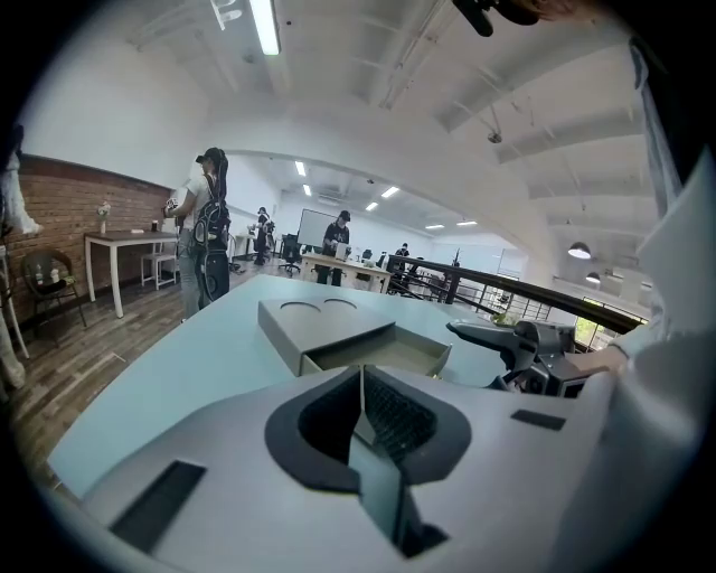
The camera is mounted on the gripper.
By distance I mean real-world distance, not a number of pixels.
Tell me how far it is between the spot at (352,229) and the spot at (308,184). -> The segment joining the spot at (352,229) and the spot at (308,184) has a length of 2.24m.
Pick the nearer of the spot at (352,229) and the spot at (502,336). -> Comparing the spot at (352,229) with the spot at (502,336), the nearer to the camera is the spot at (502,336).
the depth at the spot at (327,263)? -> The spot at (327,263) is at a depth of 1.89m.
How far does the camera sit from the spot at (298,276)? -> In camera coordinates, the spot at (298,276) has a depth of 4.01m.
Straight-line distance, the spot at (298,276) to the spot at (502,336)? -> The spot at (298,276) and the spot at (502,336) are 4.20m apart.
Which would the camera see as farther away: the spot at (308,184) or the spot at (416,194)? -> When the spot at (308,184) and the spot at (416,194) are compared by camera distance, the farther is the spot at (308,184).
How far does the spot at (327,263) sit from the spot at (416,194)? -> The distance separating the spot at (416,194) and the spot at (327,263) is roughly 1.96m.
